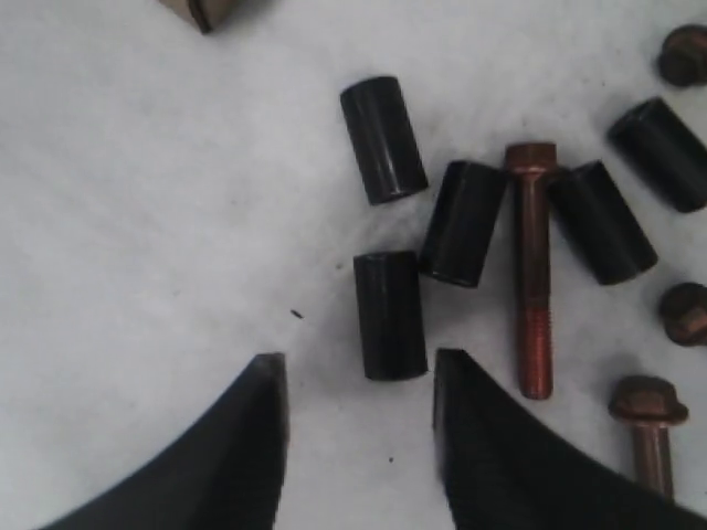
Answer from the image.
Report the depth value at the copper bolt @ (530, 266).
17.0 cm.
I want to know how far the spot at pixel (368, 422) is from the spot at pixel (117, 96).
12.9 cm.
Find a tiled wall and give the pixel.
No tiled wall in view.
